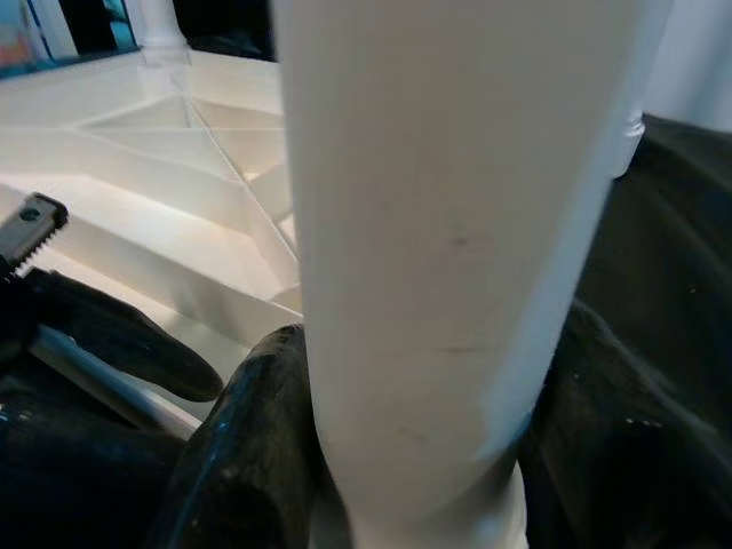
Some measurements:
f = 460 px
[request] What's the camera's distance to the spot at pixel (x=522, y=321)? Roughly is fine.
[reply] 6 centimeters
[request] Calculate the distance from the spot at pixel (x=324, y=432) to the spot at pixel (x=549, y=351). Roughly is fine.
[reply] 3 centimeters
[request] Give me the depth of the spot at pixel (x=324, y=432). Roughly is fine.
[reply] 7 centimeters
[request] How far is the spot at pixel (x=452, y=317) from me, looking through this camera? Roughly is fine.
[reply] 5 centimeters
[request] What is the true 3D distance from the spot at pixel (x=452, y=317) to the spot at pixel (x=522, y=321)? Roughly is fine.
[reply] 1 centimeter
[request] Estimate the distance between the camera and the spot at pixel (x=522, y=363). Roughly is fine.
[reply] 6 centimeters
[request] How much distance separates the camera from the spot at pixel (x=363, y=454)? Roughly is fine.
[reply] 6 centimeters
